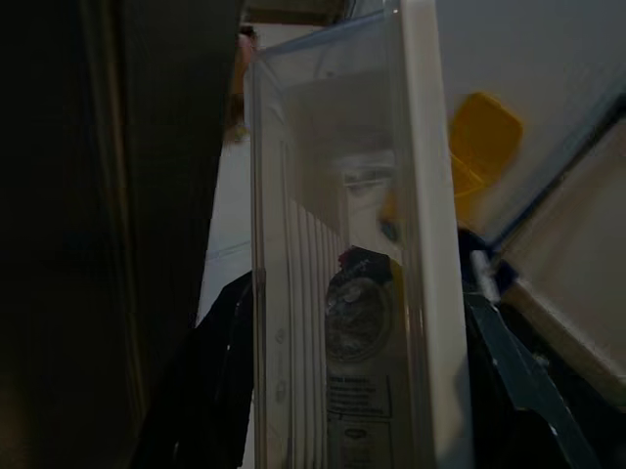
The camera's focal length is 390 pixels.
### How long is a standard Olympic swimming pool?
An Olympic pool is 50 metres long.

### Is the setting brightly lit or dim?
It's dim, with most of the scene in shadow.

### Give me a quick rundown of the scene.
A tall clear plastic container with a pale rim takes up the middle, with dark gripper parts on both sides of it near the bottom. Something with a printed circle and text shows through the container. There's a dark panel on the left and blurry pale surfaces on the right.

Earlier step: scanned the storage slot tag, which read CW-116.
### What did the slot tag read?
CW-116

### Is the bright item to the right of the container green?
No, it's yellow-orange.

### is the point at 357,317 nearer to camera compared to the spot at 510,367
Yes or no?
No

